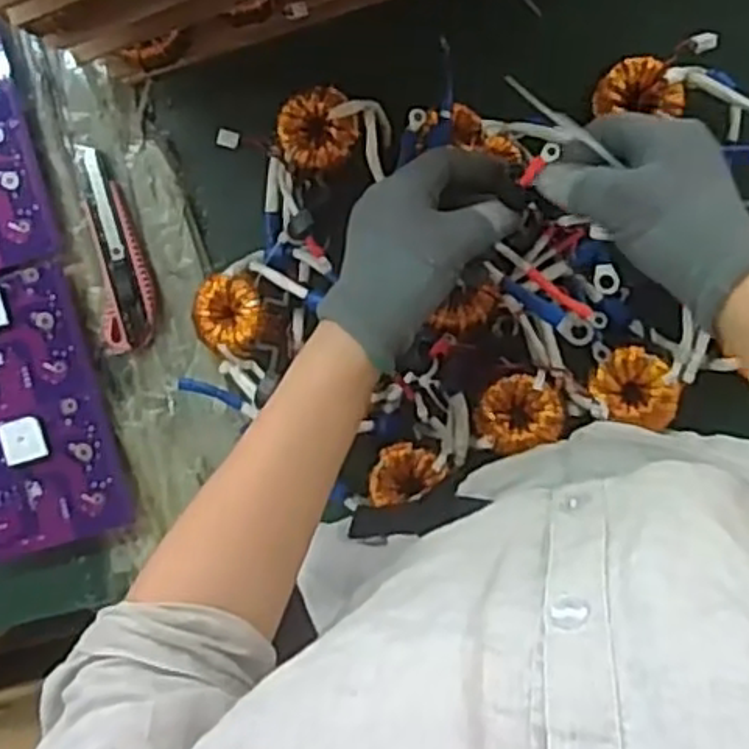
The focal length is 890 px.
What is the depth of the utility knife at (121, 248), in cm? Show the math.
Opposite edges: (93, 146), (126, 353)
Physical size parallel to the image plane ≈ 15.6 cm
Apparent size = √((126 − 93)² + (353 − 146)²) = 210 px
Depth = focal length × physical size / apparent size = 890 × 15.6 / 210 = 66.1 cm
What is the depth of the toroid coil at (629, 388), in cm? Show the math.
Opposite edges: (588, 388), (682, 388)
Physical size parallel to the image plane ≈ 6.2 cm
Apparent size = 682 − 588 = 94 px
Depth = focal length × physical size / apparent size = 890 × 6.2 / 94 = 58.7 cm
